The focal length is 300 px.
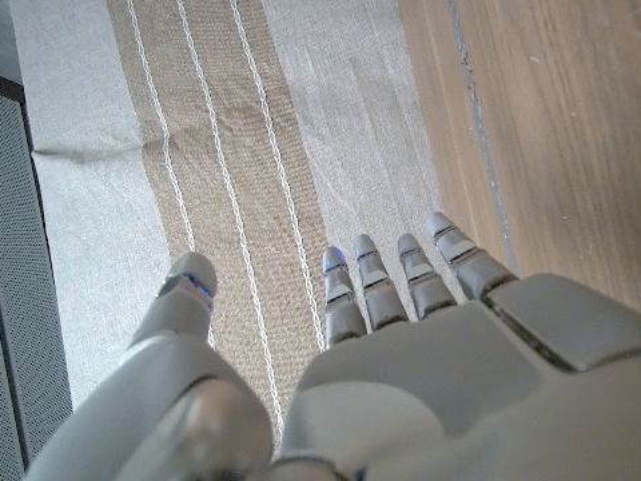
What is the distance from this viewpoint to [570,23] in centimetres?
12.5

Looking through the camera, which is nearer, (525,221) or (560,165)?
(560,165)

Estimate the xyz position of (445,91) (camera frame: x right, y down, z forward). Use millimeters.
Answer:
(153, -166, 351)

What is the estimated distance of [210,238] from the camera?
611mm

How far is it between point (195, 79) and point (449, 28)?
1.713 feet

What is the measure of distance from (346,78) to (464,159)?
31.7cm

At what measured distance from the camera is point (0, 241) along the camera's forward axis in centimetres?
124.1

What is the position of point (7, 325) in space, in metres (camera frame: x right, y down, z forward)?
(-1.114, 0.283, 1.191)

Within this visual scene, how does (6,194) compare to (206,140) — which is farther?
(6,194)

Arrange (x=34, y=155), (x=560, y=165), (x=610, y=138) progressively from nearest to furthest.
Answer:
(x=610, y=138), (x=560, y=165), (x=34, y=155)

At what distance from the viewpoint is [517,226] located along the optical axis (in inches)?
8.84

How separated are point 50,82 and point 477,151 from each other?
35.34 inches

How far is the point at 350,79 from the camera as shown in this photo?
0.556 meters

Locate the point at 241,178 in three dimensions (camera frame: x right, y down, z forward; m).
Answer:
(-0.149, -0.109, 0.596)

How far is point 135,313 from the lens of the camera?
646mm

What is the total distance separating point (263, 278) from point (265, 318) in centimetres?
7.0

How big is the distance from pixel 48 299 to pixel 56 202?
33.76 inches

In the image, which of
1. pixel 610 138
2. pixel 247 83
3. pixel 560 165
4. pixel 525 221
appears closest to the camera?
pixel 610 138

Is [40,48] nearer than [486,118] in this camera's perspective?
No

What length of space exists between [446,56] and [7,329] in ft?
5.243

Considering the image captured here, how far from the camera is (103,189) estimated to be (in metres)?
0.669

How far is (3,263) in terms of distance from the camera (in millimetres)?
1230

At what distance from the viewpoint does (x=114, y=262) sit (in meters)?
0.664
